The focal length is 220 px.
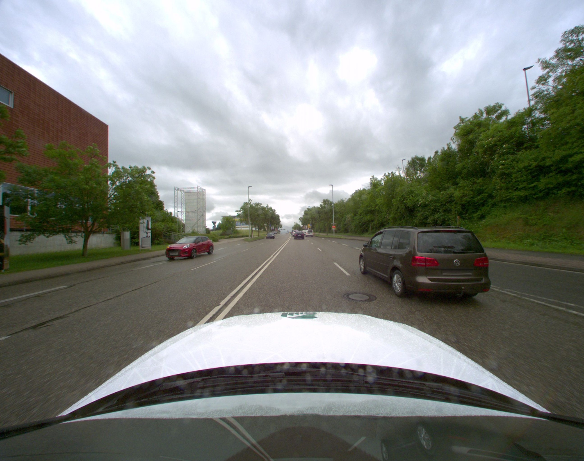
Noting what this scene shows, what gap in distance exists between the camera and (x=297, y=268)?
874 centimetres

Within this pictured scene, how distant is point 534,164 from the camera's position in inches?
469

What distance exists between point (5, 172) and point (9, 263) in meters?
4.40

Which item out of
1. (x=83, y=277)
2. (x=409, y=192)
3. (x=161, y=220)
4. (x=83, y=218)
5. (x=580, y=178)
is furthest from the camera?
(x=161, y=220)

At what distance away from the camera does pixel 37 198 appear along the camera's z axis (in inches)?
500

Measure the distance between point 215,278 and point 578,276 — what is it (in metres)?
10.6

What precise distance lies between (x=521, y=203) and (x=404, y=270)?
567 inches

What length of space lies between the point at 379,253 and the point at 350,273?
72.5 inches

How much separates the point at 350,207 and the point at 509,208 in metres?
32.2

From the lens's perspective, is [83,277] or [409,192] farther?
[409,192]

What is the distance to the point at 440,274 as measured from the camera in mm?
3898

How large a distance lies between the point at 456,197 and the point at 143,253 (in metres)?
25.7

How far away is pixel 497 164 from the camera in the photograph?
14.5 metres

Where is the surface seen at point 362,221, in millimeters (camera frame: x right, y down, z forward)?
(11758, -1412, 38713)

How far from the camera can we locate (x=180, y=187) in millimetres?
39335

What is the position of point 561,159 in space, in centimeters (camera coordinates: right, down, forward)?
(1333, -344, 1099)

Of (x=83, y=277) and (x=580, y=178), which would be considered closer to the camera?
(x=83, y=277)

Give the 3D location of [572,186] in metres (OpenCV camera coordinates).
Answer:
(13.56, -2.07, 10.71)

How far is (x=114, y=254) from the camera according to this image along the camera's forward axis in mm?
16980

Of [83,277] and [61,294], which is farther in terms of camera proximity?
[83,277]

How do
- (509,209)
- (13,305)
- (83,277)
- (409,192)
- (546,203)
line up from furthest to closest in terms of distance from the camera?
1. (409,192)
2. (509,209)
3. (546,203)
4. (83,277)
5. (13,305)

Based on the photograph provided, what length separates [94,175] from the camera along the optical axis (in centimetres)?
1470

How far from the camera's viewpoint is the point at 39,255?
16204mm
